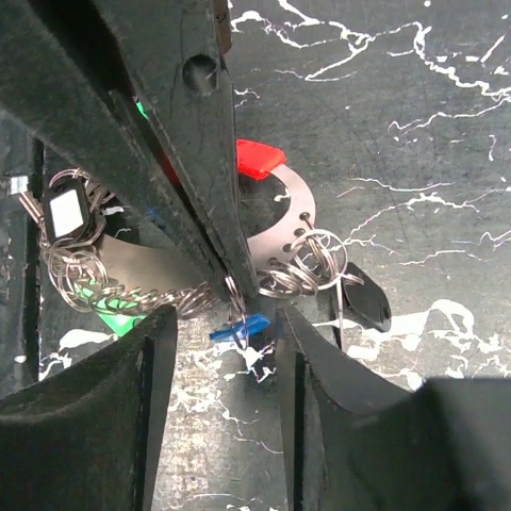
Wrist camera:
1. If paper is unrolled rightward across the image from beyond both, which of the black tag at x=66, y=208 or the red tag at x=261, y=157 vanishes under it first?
the black tag
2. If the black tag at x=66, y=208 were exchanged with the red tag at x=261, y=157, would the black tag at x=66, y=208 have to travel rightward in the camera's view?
yes
